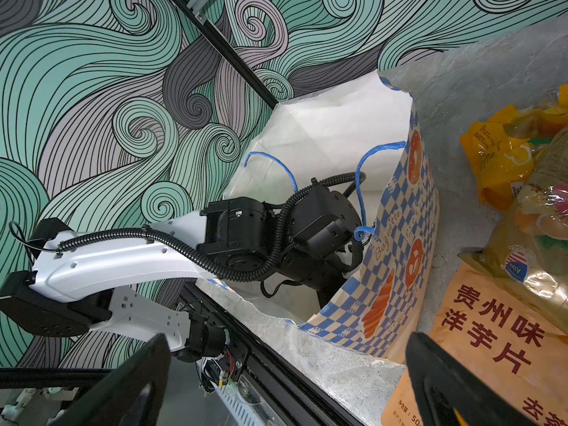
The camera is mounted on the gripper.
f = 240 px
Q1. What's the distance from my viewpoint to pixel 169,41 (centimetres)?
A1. around 72.7 cm

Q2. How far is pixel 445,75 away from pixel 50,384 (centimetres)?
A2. around 118.2 cm

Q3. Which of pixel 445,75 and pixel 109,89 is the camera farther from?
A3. pixel 109,89

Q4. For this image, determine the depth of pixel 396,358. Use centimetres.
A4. around 30.0 cm

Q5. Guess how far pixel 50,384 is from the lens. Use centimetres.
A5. around 63.0 cm

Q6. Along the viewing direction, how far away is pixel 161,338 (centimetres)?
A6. around 9.2 cm

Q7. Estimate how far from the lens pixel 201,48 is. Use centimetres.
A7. around 79.2 cm

